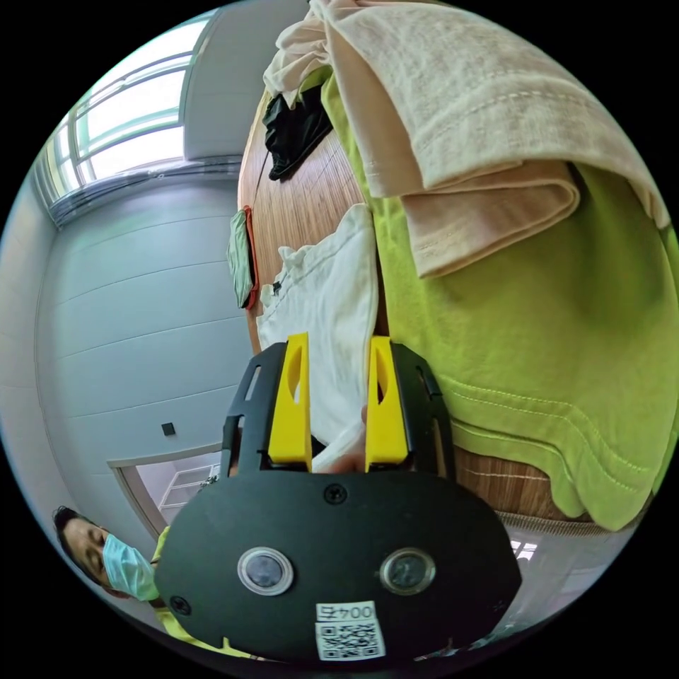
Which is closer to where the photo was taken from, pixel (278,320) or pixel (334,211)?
pixel (334,211)
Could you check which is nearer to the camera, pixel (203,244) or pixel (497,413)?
pixel (497,413)
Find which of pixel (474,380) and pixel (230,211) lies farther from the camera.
pixel (230,211)
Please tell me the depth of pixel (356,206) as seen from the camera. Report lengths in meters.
0.129
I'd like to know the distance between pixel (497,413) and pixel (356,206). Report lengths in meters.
0.162
